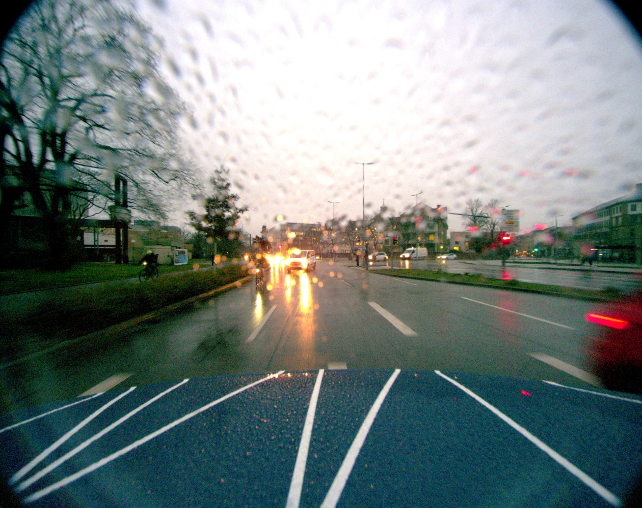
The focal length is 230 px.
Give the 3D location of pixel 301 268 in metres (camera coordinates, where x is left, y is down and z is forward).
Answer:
(1.83, 1.05, 19.86)

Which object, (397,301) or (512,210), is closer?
(397,301)

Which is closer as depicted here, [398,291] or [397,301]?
[397,301]

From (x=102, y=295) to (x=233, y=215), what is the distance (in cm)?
772

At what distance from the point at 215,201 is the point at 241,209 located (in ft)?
5.53

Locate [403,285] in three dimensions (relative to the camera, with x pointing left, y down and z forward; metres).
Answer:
(-3.92, 1.40, 10.93)

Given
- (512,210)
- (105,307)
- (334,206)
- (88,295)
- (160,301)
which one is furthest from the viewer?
(334,206)

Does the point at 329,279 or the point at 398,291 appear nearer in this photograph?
the point at 398,291

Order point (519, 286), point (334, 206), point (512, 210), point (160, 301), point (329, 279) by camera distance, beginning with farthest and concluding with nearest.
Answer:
point (334, 206), point (512, 210), point (329, 279), point (519, 286), point (160, 301)

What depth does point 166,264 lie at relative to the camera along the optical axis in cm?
2480

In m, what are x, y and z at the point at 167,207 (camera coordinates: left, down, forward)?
(12.16, -3.82, 17.69)

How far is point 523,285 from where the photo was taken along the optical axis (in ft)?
32.4

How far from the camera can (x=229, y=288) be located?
11538 mm

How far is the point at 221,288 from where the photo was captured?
36.5 feet

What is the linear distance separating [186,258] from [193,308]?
849 inches

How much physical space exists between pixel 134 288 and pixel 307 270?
14.4 m

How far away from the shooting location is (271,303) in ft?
26.0

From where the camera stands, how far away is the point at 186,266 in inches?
967

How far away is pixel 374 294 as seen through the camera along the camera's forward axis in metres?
9.01

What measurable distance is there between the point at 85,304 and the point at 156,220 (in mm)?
13165

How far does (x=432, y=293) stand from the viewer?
886 centimetres

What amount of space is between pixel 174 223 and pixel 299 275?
1196 centimetres

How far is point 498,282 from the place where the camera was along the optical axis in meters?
11.0
